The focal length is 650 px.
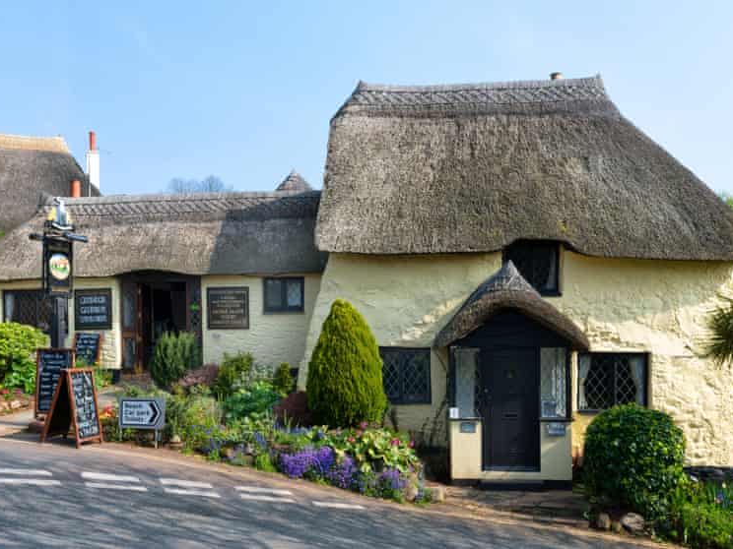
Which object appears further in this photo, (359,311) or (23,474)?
(359,311)

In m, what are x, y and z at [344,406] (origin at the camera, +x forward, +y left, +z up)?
(11.11, 0.37, -2.25)

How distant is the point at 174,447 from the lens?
420 inches

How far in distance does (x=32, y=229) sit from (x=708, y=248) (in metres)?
15.8

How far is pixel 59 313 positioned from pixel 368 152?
6.93 m

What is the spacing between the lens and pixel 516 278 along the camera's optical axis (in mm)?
11634

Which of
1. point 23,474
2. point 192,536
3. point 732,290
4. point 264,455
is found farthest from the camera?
point 732,290

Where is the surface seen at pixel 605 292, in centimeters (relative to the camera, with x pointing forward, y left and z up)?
(1251, -463, -35)

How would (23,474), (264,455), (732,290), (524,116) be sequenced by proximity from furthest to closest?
1. (524,116)
2. (732,290)
3. (264,455)
4. (23,474)

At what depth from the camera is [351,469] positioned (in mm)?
9971

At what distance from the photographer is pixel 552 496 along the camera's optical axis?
10.8 metres

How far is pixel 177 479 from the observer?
895 centimetres

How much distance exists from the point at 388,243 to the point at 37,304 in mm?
9303

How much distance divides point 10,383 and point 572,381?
11774 millimetres

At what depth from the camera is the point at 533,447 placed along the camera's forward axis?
443 inches

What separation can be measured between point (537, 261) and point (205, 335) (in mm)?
7770

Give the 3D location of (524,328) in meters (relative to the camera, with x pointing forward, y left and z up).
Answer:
(11.25, -2.75, -0.93)

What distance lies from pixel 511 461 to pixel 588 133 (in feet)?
24.1

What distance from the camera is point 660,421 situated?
9.42 metres

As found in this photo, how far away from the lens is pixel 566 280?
1257cm

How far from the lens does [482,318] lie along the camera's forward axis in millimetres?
11067

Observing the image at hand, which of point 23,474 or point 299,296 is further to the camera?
point 299,296

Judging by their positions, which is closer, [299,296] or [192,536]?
[192,536]
